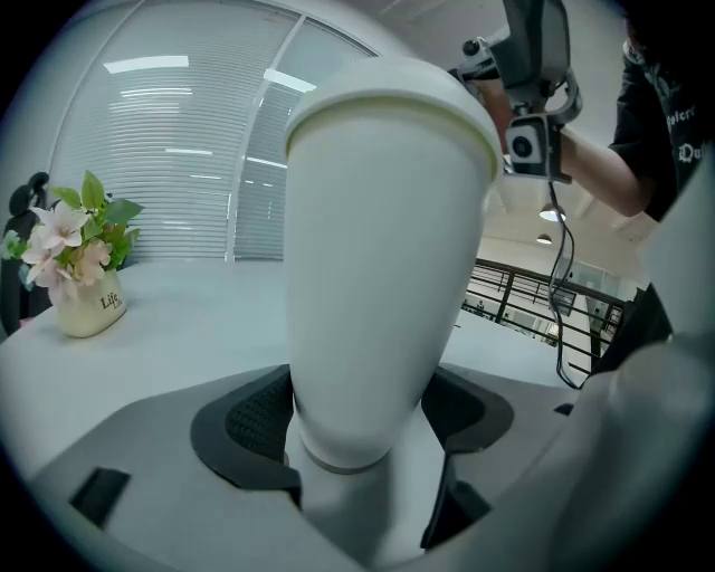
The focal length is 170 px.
Question: What distance is pixel (212,295) from the camera at? Tell me briefly.
Answer: 30.0 centimetres, roughly.

Question: Pixel (408,284) to pixel (212,295), how far? Tell me briefly.
Answer: roughly 41.7 centimetres

Question: Using depth, how far is pixel (249,360) from pixel (241,218)? Tell me briefly.
Answer: It comes to 74.6 centimetres.

Question: How far off is pixel (282,320) from pixel (453,343)? Tell me briefly.
Answer: Best guess: 30.1 centimetres.

Question: How far from the camera would you say pixel (379,354) is? Tell me briefly.
Answer: It's about 4.9 centimetres away.

Question: Given 7 centimetres, is pixel (249,360) nearer the camera than that? Answer yes or no.
Answer: No.

